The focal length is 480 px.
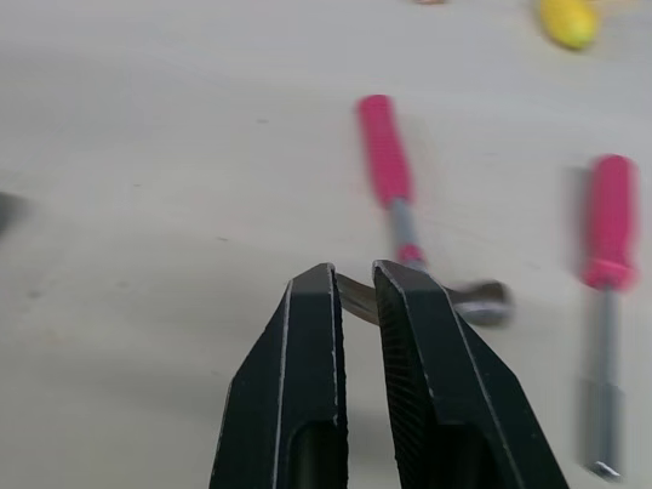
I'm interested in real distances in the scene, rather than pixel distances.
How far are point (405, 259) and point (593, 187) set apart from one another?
0.115 metres

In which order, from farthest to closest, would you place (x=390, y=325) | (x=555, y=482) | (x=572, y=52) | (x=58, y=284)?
(x=572, y=52) > (x=58, y=284) > (x=390, y=325) > (x=555, y=482)

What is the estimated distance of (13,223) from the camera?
234mm

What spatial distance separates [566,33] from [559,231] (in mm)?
238

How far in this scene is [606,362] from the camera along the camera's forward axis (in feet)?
0.618

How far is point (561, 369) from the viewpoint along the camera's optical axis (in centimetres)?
18.6

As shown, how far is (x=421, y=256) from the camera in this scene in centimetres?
22.3

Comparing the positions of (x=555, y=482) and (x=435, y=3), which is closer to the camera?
(x=555, y=482)

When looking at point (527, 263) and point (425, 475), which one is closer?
point (425, 475)

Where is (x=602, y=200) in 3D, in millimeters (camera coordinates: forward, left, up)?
(238, -136, 22)

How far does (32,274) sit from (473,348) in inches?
8.34

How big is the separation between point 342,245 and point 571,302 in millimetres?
104

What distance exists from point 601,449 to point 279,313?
0.486 feet

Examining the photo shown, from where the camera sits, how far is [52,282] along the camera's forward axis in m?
0.210

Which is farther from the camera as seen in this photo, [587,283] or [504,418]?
[587,283]

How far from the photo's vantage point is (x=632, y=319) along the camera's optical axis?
0.669 feet

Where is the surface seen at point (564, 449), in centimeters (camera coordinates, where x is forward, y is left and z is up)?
(16.4, -8.2, -7.0)

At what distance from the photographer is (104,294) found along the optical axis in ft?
0.677

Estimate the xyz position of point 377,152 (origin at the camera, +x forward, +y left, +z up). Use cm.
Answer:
(27.4, -2.9, 5.3)

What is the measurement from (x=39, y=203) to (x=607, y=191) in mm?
293

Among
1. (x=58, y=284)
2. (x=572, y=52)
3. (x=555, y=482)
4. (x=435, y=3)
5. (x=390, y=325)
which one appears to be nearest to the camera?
(x=555, y=482)

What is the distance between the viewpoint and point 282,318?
74 mm

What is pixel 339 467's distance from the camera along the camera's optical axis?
0.201 feet
